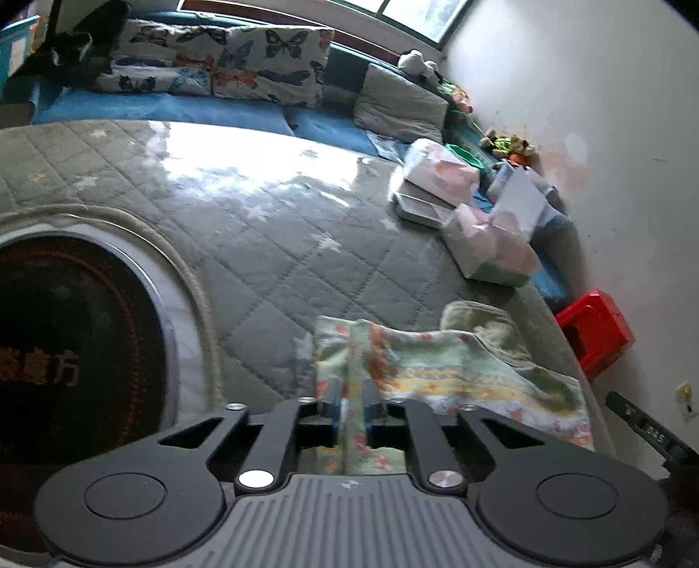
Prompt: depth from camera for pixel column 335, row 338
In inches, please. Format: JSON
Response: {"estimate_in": 8.7}

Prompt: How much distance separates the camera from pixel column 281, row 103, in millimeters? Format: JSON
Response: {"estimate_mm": 1378}

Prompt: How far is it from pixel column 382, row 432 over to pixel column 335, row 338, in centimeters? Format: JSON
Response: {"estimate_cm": 12.4}

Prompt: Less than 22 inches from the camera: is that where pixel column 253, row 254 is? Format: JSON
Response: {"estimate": true}

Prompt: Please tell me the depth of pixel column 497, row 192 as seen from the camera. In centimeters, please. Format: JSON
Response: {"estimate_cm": 158.5}

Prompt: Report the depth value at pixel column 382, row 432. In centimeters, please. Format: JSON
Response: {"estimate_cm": 10.1}

